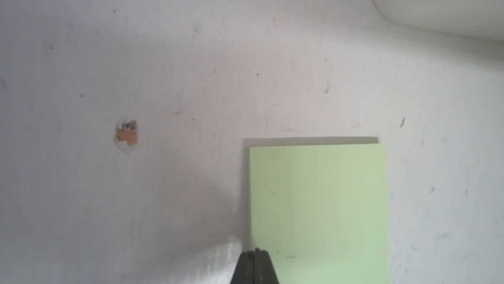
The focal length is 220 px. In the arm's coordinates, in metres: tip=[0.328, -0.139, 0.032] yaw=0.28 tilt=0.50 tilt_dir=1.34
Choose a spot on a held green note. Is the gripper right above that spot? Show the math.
Held green note: pixel (317, 216)
Going straight down, the gripper lands at: (235, 236)
Offset right in the image: about 0.042 m
Offset up in the image: about 0.007 m
Image right, in the arm's axes = (cos(yaw), sin(yaw)) = (cos(0.28), sin(0.28)) = (0.961, 0.276)
Image up, in the arm's axes = (-sin(yaw), cos(yaw)) = (-0.276, 0.961)
Move = offset right * image right + offset up * image up = 0.042 * (0.961, 0.276) + 0.007 * (-0.276, 0.961) = (0.038, 0.018) m
Target = tip + move = (0.328, -0.139) + (0.038, 0.018) = (0.366, -0.121) m
Distance to move = sqrt(0.038^2 + 0.018^2) = 0.042 m
Lined up (within 0.02 m)? 0.042 >= 0.02, so no
